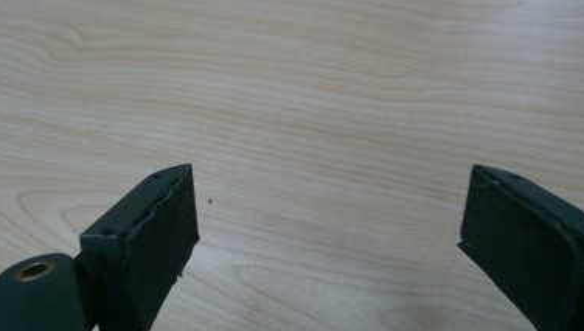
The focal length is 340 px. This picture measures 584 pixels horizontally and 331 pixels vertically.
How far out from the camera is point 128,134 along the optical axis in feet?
0.604

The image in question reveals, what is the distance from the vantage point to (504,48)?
197mm

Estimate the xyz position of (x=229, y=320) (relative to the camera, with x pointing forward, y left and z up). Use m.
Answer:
(0.127, 0.023, -0.058)

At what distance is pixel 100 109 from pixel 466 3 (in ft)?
0.805

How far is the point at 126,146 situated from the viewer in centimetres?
17.9

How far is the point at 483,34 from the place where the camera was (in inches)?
8.10

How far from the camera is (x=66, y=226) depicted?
0.156 metres

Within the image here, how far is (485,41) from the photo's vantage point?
0.663 feet

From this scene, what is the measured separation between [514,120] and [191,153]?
0.165 meters

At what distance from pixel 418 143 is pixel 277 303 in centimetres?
9.9

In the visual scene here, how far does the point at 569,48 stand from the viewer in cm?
19.2

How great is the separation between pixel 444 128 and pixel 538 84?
0.063 m

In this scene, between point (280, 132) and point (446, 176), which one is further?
point (280, 132)

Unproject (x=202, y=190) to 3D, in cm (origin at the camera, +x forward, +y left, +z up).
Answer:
(16.0, 4.2, -1.2)

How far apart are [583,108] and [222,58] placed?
202mm

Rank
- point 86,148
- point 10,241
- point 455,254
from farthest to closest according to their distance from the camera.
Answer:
point 86,148
point 10,241
point 455,254

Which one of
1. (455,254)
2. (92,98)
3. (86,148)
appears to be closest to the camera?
(455,254)

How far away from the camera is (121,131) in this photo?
186mm

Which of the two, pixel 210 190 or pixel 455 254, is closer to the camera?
pixel 455 254

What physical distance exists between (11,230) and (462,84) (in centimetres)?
23.6

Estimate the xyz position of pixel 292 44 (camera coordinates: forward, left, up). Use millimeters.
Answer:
(216, -1, 78)

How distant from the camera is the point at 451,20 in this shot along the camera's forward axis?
0.710ft

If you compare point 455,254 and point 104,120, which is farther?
point 104,120
